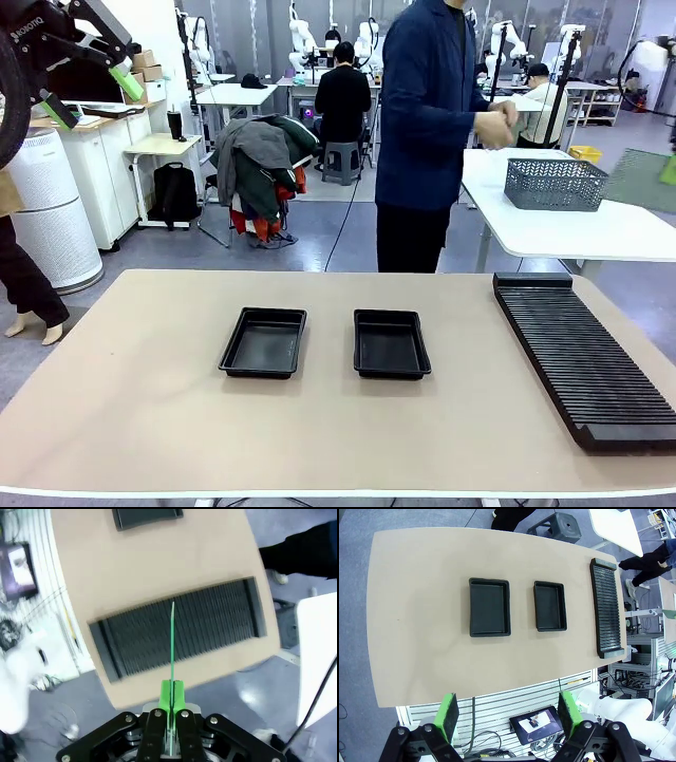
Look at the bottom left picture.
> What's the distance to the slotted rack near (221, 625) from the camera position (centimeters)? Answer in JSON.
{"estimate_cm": 52.1}
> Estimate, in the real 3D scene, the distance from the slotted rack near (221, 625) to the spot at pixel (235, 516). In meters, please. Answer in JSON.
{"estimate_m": 0.357}
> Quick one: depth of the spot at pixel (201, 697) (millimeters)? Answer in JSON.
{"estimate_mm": 1571}
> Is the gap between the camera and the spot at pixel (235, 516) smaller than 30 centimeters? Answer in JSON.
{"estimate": false}
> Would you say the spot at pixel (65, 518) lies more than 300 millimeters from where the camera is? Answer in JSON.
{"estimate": true}
